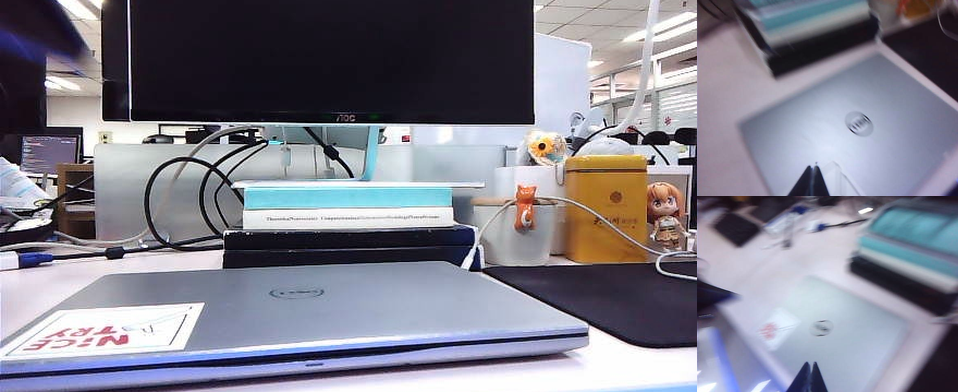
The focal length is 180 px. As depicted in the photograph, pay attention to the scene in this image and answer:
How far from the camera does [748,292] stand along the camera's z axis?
24.03 inches

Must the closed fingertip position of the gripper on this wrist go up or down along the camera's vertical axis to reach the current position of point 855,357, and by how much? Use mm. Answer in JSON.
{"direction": "down", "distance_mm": 95}

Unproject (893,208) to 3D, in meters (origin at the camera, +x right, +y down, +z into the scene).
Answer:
(0.168, -0.224, 0.494)

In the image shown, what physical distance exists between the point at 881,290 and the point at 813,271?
8.79 inches

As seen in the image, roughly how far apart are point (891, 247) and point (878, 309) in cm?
14.6

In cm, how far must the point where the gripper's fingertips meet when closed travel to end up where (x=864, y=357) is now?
30.9

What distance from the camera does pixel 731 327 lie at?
540mm

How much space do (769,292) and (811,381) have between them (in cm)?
53.7

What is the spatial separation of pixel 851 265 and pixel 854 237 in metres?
0.161

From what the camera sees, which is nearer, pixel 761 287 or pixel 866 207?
pixel 761 287

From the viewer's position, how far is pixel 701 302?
1.120 feet

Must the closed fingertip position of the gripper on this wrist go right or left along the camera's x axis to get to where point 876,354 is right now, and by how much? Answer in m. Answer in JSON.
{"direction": "right", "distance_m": 0.103}

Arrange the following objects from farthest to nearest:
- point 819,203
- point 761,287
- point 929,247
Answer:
point 819,203 > point 761,287 > point 929,247

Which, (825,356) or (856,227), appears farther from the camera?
(856,227)

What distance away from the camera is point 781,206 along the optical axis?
2.994 ft

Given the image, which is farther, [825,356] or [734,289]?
[734,289]

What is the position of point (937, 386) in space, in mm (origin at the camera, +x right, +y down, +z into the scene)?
(192, 165, 329)

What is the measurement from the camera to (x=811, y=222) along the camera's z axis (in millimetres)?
746

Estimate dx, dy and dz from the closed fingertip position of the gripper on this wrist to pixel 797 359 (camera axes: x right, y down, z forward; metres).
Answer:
(-0.064, 0.110, 0.322)

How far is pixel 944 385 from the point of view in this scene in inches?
12.86

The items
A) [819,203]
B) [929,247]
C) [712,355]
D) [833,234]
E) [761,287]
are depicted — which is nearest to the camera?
[929,247]

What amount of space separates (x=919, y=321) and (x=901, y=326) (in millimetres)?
45

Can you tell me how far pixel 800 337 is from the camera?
0.446 metres

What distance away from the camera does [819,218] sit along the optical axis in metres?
0.764

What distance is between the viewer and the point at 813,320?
46.4 cm

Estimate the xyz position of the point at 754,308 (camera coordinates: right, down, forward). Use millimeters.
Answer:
(-227, 47, 560)

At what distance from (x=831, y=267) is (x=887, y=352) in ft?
1.009
